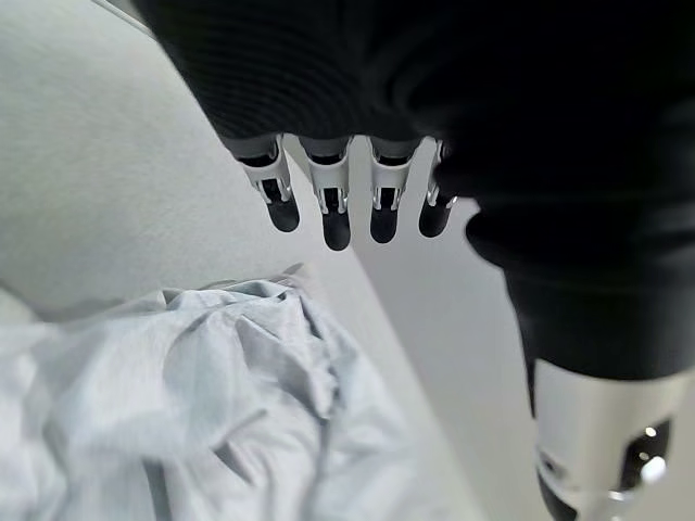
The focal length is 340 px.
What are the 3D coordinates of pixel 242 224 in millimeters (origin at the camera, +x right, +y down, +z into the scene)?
(-142, -71, 428)

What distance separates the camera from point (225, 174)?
398mm

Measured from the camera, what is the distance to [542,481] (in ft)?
0.246

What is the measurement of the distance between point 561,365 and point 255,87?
3.09 inches

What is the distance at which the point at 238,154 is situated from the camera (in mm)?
107

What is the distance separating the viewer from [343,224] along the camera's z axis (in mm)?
190

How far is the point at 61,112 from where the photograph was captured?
28.8 centimetres

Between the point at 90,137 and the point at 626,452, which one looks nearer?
the point at 626,452

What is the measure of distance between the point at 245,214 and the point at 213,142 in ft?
0.288

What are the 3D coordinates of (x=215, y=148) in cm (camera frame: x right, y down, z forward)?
(-15.5, -14.7, 38.0)

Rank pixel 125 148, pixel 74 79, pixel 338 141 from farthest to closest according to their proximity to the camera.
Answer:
pixel 125 148 > pixel 74 79 > pixel 338 141

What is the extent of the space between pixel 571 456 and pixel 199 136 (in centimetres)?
41.1

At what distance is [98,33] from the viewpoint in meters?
0.281

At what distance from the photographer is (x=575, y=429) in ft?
0.206

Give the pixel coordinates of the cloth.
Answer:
(185, 403)

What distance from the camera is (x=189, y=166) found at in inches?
14.72

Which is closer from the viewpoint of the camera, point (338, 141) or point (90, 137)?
point (338, 141)

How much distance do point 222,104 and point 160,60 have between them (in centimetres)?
32.9
